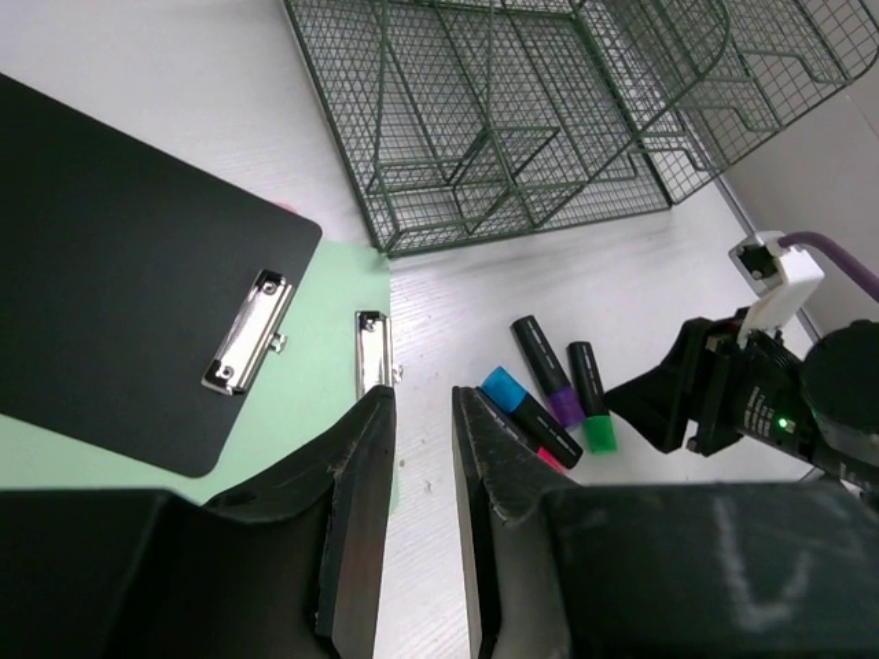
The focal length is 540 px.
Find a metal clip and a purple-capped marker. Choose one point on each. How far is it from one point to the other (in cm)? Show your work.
Metal clip: pixel (234, 370), depth: about 37.3 cm
Purple-capped marker: pixel (544, 364), depth: about 47.4 cm
Difference across the image: about 23.5 cm
Depth difference = 47.4 - 37.3 = 10.1 cm
Total distance = sqrt(difference across the image^2 + depth difference^2) = sqrt(23.5^2 + 10.1^2) = 25.6 cm
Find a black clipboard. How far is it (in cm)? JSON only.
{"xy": [135, 254], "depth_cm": 37.8}
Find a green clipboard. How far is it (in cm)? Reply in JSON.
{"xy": [300, 394], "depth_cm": 39.2}
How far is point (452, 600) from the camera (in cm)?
38.6
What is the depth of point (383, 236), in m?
0.469
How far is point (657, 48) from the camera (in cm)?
77.6
